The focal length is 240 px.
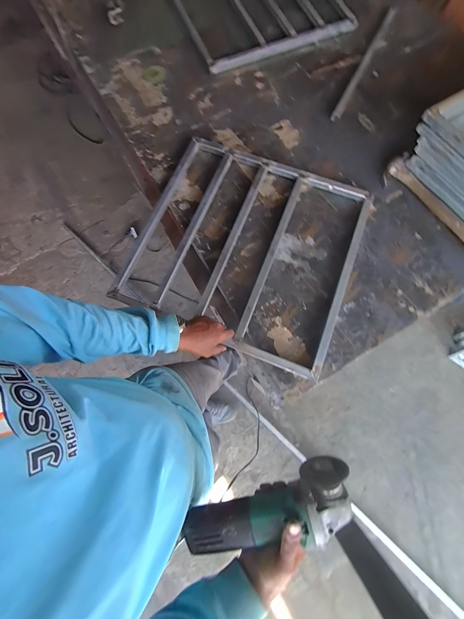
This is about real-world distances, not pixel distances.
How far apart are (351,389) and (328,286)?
34.74 inches

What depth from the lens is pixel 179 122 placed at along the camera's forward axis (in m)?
0.76

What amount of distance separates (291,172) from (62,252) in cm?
143.3

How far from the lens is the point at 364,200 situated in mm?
671

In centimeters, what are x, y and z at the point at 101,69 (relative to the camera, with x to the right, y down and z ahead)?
(-44.2, -81.5, 82.1)

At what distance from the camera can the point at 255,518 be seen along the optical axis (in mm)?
358

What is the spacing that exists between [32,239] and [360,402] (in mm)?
2095

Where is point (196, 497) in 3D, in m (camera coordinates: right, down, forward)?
(-0.064, 0.338, 0.435)

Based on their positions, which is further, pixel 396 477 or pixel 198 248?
pixel 396 477

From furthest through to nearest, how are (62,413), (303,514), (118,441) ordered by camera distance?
(303,514), (118,441), (62,413)

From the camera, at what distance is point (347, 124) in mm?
749

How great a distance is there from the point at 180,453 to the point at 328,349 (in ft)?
1.33

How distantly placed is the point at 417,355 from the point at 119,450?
1561 mm

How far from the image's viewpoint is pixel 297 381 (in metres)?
0.58

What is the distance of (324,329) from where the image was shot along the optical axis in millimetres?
582

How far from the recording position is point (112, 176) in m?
1.57

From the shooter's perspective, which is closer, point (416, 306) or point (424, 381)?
point (416, 306)

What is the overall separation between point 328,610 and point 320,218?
1576 mm

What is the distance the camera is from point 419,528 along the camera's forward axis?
1.07 metres

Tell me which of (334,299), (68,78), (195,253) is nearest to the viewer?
(334,299)

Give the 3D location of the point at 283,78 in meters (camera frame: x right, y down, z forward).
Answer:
(0.171, -0.774, 0.808)

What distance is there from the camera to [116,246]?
145.4 centimetres

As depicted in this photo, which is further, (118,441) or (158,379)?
(158,379)
